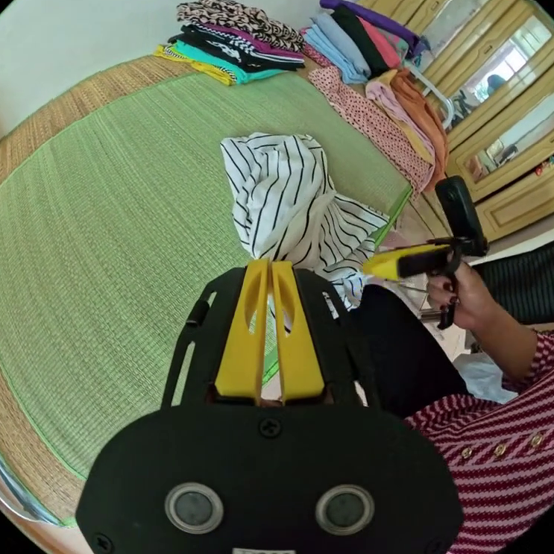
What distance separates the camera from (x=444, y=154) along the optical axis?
0.75m

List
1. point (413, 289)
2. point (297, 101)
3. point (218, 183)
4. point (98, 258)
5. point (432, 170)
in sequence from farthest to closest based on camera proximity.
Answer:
point (413, 289)
point (432, 170)
point (297, 101)
point (218, 183)
point (98, 258)

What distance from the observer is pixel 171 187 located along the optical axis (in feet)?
1.09

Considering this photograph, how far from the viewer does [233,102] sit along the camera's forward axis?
42.9 centimetres

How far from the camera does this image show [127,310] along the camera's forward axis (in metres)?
0.27

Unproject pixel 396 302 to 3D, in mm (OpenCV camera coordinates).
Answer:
(257, 56, 408)

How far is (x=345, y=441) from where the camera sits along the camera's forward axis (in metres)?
0.04

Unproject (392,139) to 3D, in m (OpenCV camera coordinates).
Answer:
(0.422, -0.493, 0.591)

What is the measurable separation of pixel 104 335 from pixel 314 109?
0.76 metres

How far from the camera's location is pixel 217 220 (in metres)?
0.34

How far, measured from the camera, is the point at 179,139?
0.36 metres

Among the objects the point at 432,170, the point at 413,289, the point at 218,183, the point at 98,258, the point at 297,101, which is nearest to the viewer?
the point at 98,258

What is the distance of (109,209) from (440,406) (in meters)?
0.67

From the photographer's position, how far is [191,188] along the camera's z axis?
343 mm

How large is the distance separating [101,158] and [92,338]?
1.156 feet

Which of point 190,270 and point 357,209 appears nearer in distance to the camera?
point 190,270

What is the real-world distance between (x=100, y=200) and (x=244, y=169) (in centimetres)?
28.1

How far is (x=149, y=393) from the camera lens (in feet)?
0.81

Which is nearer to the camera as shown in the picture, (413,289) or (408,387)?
(408,387)

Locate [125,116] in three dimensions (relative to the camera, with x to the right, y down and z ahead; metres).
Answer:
(-0.359, -0.379, 0.325)

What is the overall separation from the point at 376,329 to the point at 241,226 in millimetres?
306

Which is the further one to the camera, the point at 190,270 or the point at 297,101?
the point at 297,101

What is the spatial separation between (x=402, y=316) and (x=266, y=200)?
348 mm
